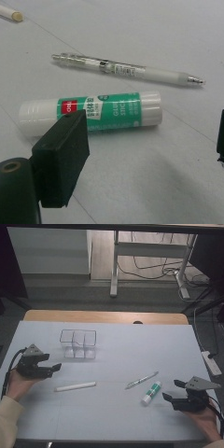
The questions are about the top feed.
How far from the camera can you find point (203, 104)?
0.531ft

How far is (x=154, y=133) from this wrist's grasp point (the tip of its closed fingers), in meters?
0.041

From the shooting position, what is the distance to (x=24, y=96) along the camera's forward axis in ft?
0.617

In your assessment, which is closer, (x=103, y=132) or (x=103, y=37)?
(x=103, y=132)

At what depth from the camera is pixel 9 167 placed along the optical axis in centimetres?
6.7

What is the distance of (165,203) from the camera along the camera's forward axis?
4.64 inches

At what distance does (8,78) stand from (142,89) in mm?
128

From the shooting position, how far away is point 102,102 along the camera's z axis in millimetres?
140

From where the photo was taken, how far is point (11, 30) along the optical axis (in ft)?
0.872

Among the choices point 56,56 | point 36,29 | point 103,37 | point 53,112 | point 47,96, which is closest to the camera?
point 53,112

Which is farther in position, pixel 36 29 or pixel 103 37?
pixel 36 29

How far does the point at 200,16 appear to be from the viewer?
0.253 metres

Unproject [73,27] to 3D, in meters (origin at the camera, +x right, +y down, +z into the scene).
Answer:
(-0.047, -0.105, 0.258)

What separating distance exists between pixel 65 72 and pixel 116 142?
0.314 ft

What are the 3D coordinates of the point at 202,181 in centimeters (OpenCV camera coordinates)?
(5.7, 4.4, 12.3)

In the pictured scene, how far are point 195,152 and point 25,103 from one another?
123 mm

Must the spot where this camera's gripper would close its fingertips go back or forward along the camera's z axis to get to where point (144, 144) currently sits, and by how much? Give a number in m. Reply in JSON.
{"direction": "forward", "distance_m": 0.034}

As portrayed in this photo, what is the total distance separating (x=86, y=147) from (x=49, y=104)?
0.061m

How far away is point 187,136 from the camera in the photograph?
14.5 centimetres

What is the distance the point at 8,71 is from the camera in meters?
0.213

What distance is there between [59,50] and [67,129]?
171 mm

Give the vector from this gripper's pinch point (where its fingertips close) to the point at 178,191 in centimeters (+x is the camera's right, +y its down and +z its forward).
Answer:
(2.0, 4.3, 1.1)

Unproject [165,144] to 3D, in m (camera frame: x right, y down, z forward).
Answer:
(0.039, 0.023, 0.143)

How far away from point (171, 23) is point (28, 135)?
20.9cm

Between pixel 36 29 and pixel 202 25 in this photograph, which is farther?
pixel 36 29

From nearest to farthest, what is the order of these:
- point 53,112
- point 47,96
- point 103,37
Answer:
point 53,112 < point 47,96 < point 103,37

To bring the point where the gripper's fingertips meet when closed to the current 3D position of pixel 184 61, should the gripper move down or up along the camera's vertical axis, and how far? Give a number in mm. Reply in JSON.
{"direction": "up", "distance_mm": 57}
